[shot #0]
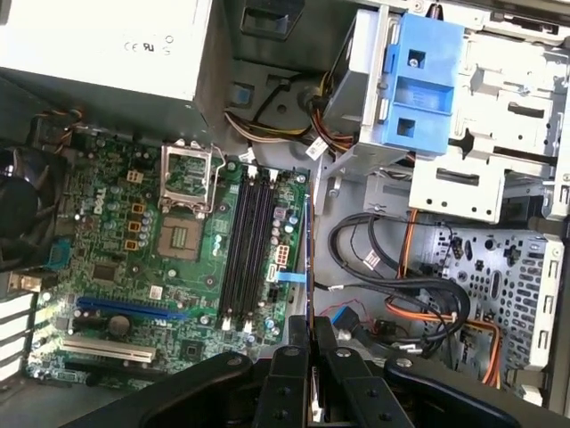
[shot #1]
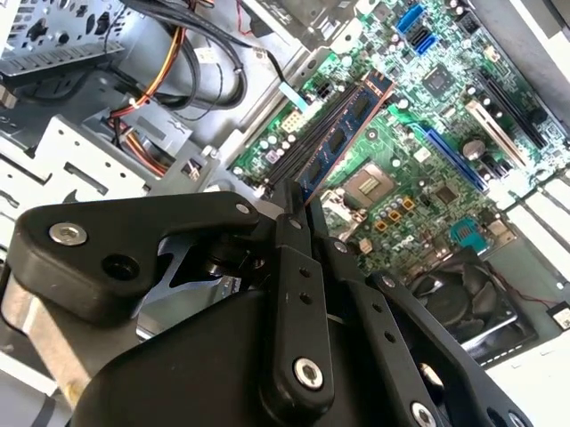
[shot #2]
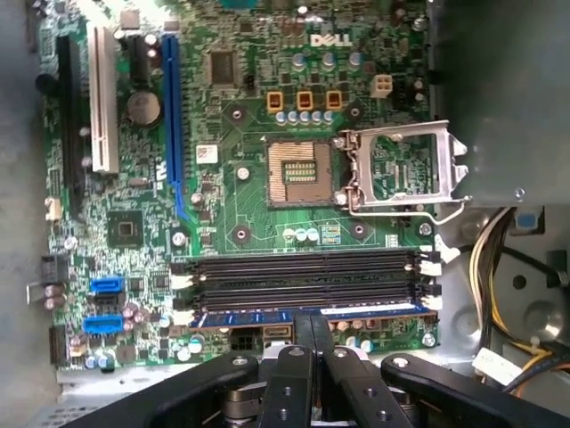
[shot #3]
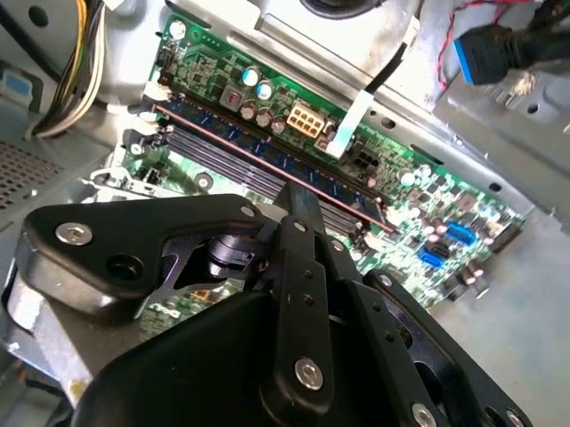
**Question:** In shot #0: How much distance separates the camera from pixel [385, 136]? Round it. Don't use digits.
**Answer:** Twenty-one centimetres

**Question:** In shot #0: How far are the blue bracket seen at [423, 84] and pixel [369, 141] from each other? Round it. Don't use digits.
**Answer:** Five centimetres

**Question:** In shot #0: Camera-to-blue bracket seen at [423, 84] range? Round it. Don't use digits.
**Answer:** Twenty-two centimetres

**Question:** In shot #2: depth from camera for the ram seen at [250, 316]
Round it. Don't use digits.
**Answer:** Twenty centimetres

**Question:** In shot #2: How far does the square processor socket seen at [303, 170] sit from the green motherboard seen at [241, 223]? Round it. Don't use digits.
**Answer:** Five centimetres

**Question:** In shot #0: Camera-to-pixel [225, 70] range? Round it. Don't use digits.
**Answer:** Thirty-one centimetres

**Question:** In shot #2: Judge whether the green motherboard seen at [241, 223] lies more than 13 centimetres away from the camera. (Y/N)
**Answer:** Y

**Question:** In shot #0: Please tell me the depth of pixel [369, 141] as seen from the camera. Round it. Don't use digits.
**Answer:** Twenty-two centimetres

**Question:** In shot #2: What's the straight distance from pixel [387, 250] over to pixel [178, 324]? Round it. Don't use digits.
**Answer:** Fourteen centimetres

